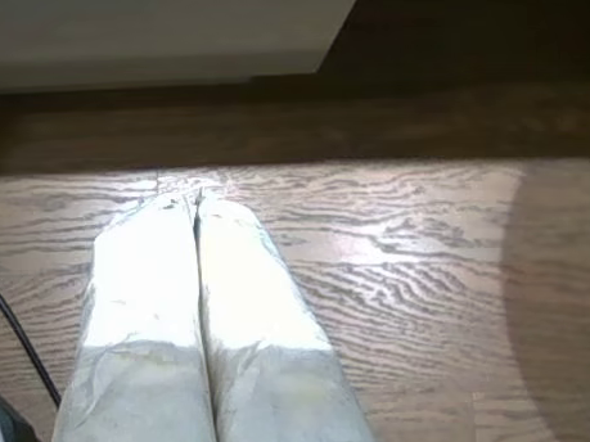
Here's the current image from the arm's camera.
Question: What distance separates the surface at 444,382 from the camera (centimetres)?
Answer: 87 cm.

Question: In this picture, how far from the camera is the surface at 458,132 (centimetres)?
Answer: 91 cm.

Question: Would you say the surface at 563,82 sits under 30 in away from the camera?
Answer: No.

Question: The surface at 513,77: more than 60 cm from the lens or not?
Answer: Yes.

